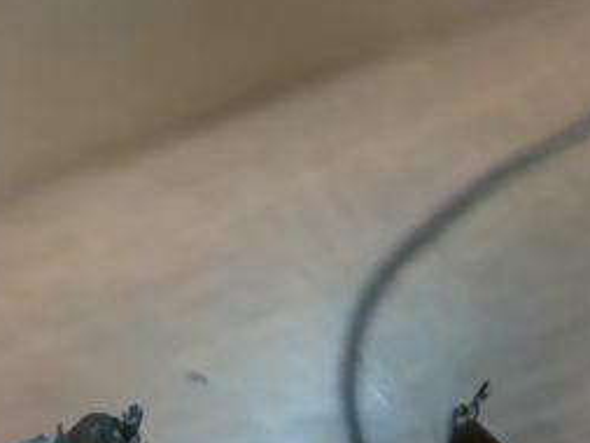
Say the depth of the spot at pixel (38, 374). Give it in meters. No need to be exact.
0.27 metres
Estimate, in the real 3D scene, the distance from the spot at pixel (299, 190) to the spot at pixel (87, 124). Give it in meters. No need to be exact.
0.08 metres
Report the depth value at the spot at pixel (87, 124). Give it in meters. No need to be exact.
0.27 metres
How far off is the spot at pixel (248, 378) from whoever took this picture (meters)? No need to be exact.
0.25 metres
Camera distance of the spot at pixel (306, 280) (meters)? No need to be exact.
0.26 metres
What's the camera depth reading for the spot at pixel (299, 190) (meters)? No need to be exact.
0.27 metres
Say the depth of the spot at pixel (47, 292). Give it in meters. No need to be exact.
0.28 metres
